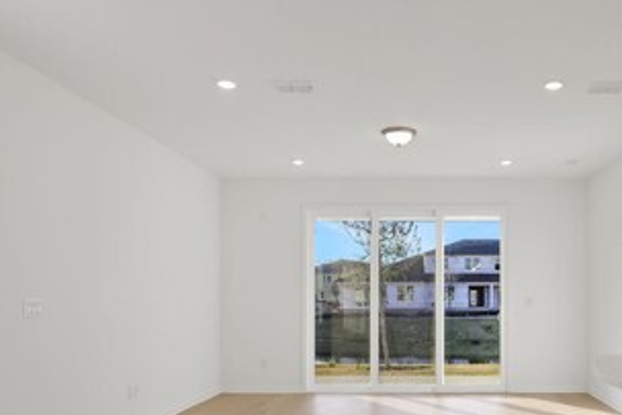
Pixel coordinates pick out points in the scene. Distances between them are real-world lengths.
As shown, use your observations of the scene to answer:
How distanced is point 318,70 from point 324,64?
116mm

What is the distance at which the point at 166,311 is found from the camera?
625 cm

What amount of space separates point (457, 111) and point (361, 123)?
0.88 meters

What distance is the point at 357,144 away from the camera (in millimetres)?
5975

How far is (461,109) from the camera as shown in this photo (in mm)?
4755

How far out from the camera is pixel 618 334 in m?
5.67

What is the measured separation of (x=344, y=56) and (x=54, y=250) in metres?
2.45

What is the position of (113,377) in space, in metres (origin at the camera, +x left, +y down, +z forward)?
(1.61, 1.44, 5.19)

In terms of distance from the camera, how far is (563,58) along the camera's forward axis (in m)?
3.68

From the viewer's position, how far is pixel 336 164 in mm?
6900

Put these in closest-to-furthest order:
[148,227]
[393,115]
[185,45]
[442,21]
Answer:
[442,21], [185,45], [393,115], [148,227]

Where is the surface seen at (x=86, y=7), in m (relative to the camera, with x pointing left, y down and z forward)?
(1.10, -1.00, 3.54)

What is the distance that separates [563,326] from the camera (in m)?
6.89

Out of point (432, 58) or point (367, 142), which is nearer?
point (432, 58)

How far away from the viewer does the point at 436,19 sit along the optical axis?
3.29 meters

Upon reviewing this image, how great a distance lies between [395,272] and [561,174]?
7.80ft

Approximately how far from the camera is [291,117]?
5233 mm

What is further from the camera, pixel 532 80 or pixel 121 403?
pixel 121 403

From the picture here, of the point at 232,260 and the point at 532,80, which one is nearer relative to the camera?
the point at 532,80

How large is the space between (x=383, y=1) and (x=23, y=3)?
6.06 feet

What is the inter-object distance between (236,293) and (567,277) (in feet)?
13.7

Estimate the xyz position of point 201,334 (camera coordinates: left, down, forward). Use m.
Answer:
(1.22, 1.50, 7.11)

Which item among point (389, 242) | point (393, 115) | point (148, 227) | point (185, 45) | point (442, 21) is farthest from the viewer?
point (389, 242)
